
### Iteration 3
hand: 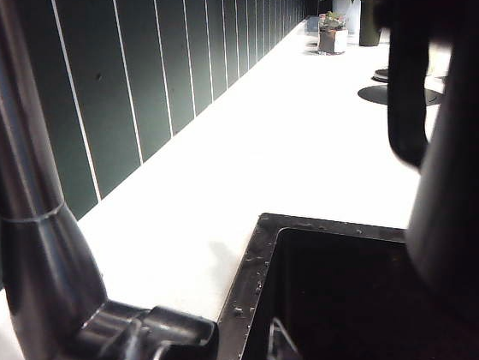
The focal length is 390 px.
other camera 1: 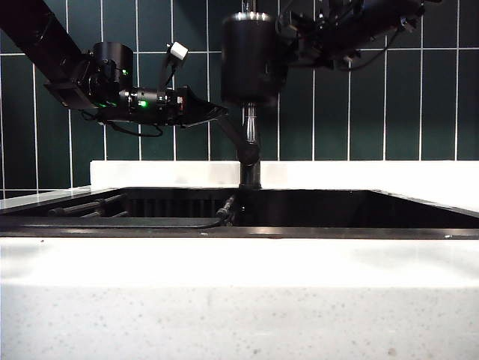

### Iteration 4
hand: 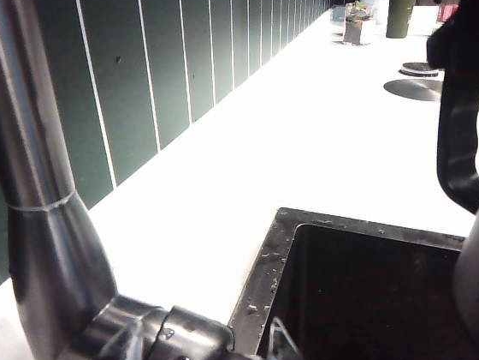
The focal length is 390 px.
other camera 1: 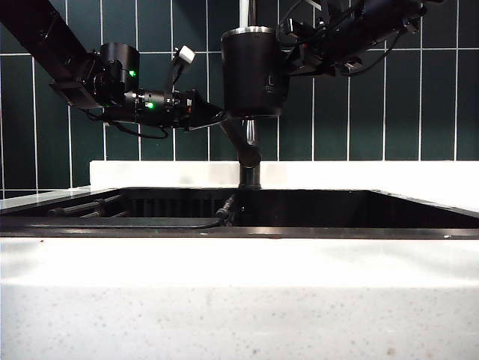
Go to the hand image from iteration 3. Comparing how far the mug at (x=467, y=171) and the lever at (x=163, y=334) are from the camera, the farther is the lever.
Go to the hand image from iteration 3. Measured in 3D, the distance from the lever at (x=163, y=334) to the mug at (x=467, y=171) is 13 cm.
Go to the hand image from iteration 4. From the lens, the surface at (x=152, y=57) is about 36 cm away.
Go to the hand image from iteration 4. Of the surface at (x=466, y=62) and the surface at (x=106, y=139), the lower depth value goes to the surface at (x=466, y=62).
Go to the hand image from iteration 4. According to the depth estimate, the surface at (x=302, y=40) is 112 cm from the camera.
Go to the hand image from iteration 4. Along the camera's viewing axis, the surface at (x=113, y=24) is 30 cm out.
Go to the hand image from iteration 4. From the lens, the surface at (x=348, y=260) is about 37 cm away.
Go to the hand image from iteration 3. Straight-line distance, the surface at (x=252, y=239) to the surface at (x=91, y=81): 20 cm.
